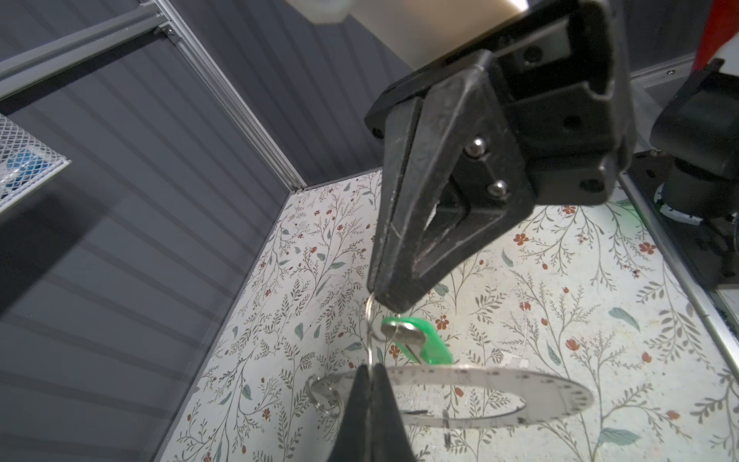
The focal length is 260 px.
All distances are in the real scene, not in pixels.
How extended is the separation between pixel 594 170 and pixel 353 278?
1.350ft

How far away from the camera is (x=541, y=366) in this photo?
28.1cm

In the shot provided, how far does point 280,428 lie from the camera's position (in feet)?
1.201

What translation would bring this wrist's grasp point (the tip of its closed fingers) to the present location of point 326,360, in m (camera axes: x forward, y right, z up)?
(0.305, -0.065, -0.135)

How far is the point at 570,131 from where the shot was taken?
9.2cm

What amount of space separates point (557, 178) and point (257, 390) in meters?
0.484

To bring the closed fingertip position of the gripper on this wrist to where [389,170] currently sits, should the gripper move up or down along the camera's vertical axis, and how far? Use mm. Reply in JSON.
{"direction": "up", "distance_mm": 74}

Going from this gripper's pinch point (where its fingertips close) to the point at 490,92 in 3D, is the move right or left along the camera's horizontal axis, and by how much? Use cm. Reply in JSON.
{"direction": "right", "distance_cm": 4.2}

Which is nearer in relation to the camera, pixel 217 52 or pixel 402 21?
pixel 402 21

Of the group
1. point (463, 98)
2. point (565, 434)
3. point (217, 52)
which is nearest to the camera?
point (463, 98)

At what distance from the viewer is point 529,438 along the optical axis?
9.94 inches

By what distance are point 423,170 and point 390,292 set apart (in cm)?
4.2

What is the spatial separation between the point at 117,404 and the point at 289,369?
0.934 feet

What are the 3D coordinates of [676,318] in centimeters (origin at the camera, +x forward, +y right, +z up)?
(25.8, 30.6, -8.2)

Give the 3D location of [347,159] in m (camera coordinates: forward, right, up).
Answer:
(0.744, -0.064, 0.193)

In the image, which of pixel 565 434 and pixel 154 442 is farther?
pixel 154 442

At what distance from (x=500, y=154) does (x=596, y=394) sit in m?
0.288

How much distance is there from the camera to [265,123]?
70.8cm

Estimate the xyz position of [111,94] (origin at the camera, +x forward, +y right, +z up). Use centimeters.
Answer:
(45.9, -45.8, 22.7)

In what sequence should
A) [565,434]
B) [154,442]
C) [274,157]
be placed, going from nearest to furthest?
[565,434] < [154,442] < [274,157]

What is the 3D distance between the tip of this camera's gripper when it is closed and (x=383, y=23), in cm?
12.9

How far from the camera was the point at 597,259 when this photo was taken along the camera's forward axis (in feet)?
1.048

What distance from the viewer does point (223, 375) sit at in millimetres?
469

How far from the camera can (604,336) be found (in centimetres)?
27.3

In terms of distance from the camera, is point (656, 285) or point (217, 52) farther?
point (217, 52)

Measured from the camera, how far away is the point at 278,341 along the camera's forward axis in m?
0.463

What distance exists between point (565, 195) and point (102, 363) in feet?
2.044
